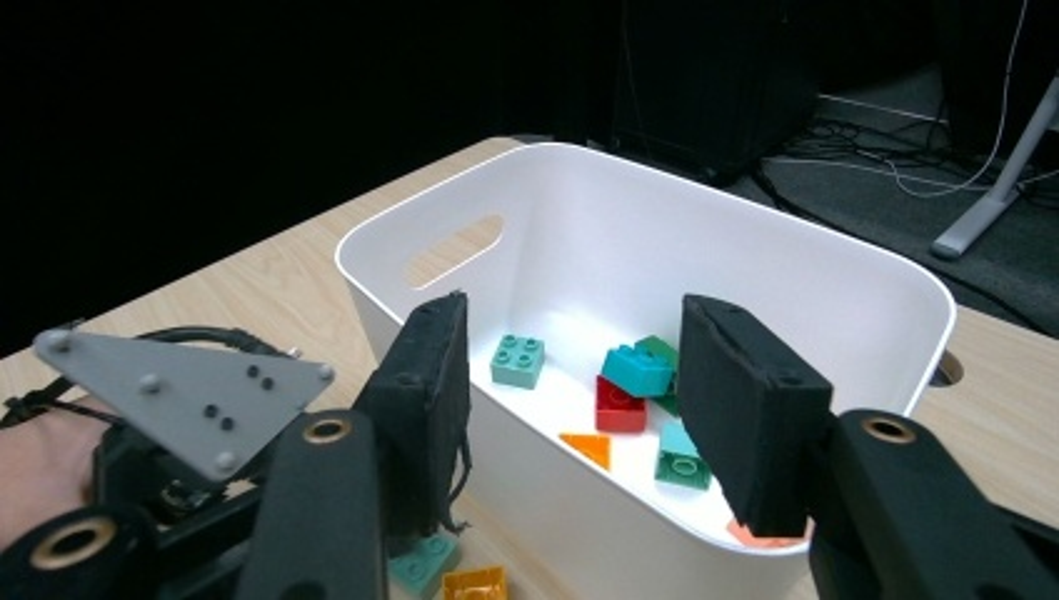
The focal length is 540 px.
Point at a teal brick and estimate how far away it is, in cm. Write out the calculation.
Position in the image: (518, 358)
Endpoints: (512, 386), (522, 335)
Apparent size = √((522 - 512)² + (386 - 335)²) = 52 px
Actual size ≈ 3.8 cm
Depth = focal length × actual size / apparent size = 540 × 3.8 / 52 = 39.5 cm
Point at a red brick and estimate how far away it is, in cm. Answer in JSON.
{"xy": [618, 408], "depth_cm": 34.7}
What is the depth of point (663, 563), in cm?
18.1
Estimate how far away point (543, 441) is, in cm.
19.1
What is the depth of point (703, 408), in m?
0.089
